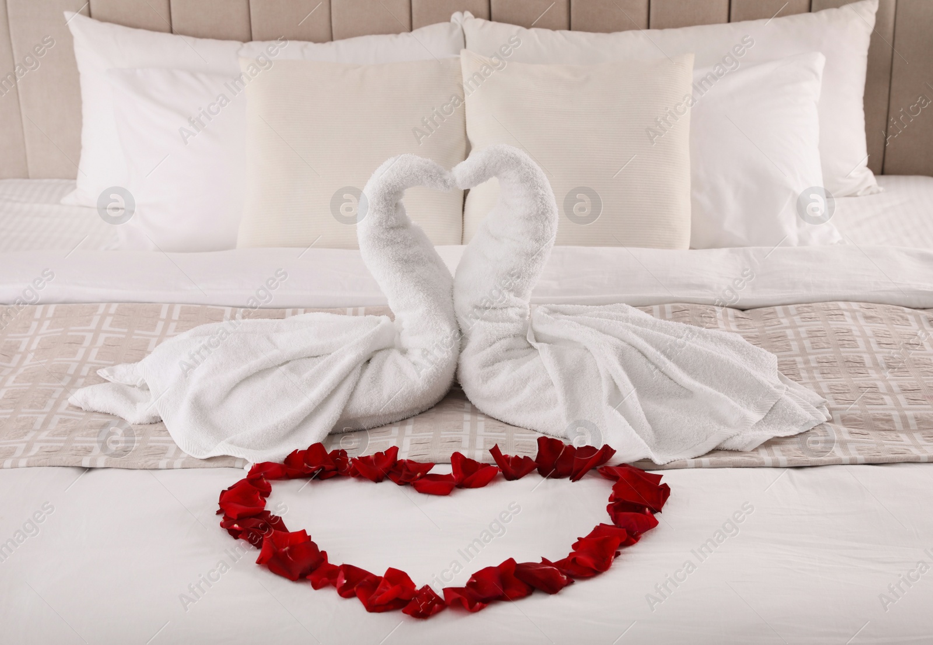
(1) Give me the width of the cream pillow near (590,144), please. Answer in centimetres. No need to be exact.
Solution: 50cm
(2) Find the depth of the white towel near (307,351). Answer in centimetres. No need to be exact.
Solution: Looks like 163cm.
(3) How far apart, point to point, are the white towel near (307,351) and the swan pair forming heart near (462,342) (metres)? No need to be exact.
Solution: I get 0.22m.
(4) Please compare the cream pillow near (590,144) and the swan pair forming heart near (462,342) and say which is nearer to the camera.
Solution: The swan pair forming heart is the nearer one.
